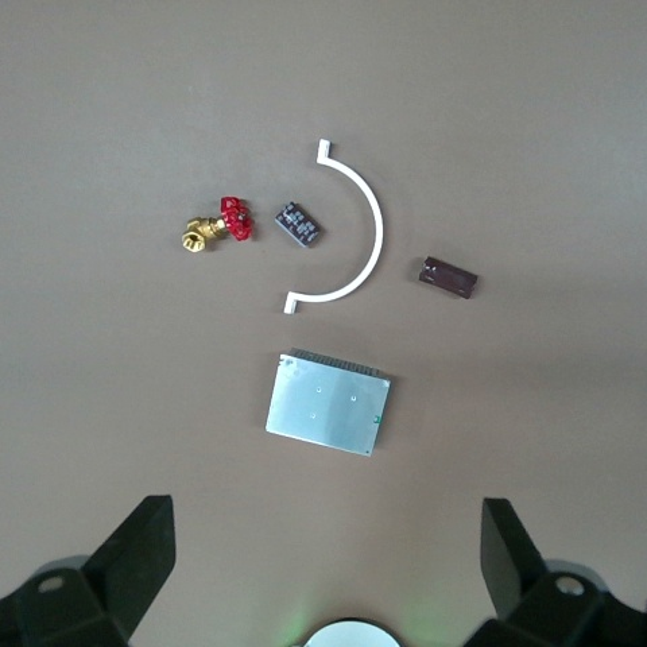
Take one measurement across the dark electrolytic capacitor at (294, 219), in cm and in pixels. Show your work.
Physical size ≈ 4.9 cm
Endpoints: (283, 208), (314, 240)
Size in pixels = √((314 − 283)² + (240 − 208)²) = 45 px
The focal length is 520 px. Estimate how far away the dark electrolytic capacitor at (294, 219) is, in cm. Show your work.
Depth = focal length × physical size ÷ size in pixels = 520 × 4.9 ÷ 45 = 56.6 cm
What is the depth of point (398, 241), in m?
0.604
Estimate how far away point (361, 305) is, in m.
0.622
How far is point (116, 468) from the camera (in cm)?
68.5
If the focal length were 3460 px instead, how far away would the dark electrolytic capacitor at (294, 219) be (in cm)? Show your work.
Depth = focal length × physical size ÷ size in pixels = 3460 × 4.9 ÷ 45 = 376.8 cm
